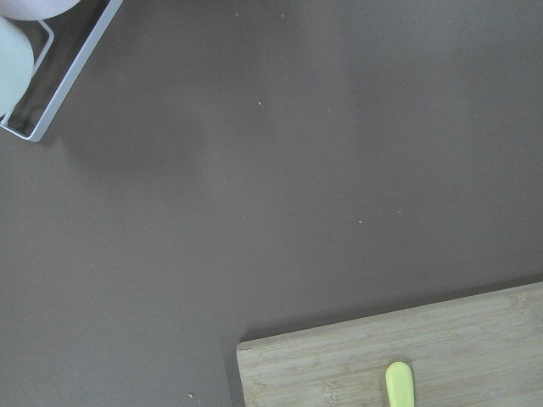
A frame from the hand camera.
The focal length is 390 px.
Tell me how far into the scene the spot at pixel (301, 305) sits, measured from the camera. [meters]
About 0.338 meters
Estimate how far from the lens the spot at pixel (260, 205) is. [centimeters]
About 33.6 centimeters
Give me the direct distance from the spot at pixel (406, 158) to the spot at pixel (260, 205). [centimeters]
About 13.4 centimeters
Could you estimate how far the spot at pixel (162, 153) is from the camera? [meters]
About 0.331 meters
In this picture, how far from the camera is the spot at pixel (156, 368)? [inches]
About 13.1 inches
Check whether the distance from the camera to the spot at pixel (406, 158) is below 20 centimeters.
No
